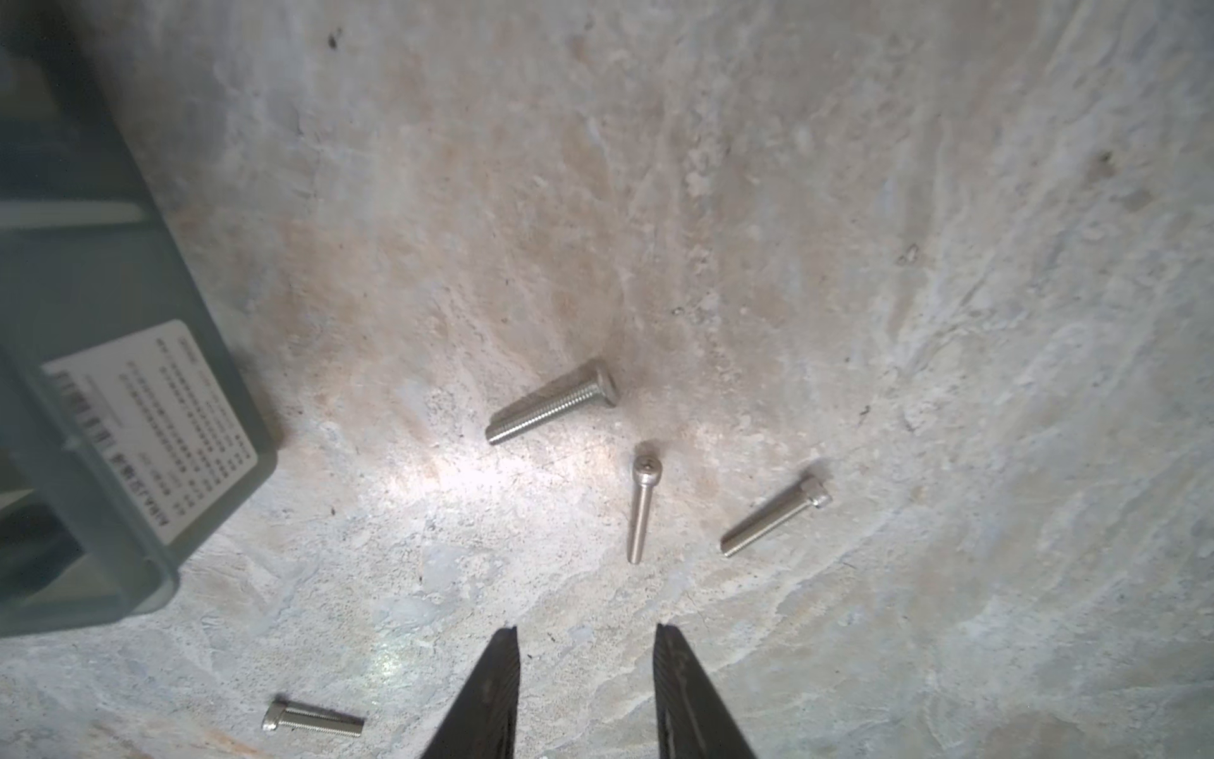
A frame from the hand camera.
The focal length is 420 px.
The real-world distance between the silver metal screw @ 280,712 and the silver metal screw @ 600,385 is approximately 0.175 metres.
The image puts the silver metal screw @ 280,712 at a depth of 0.162 metres.
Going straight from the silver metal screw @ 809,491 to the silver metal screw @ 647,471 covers 0.048 metres.
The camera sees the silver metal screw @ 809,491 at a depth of 0.122 metres.
